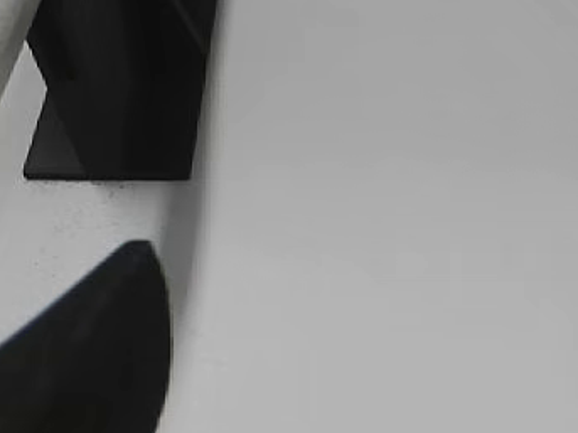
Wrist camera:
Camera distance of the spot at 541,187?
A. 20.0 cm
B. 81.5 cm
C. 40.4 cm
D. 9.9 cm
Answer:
C
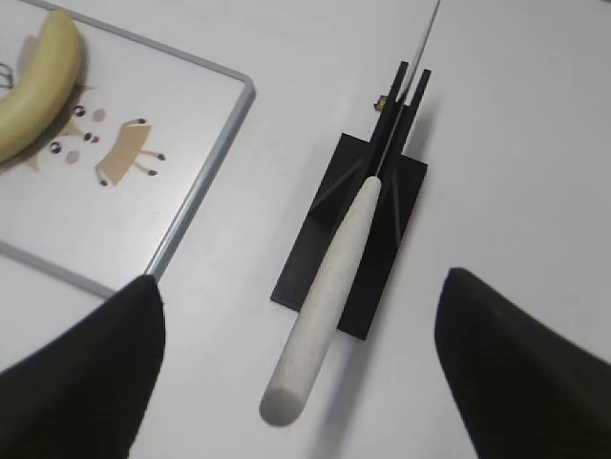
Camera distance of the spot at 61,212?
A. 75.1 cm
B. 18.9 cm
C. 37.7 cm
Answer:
C
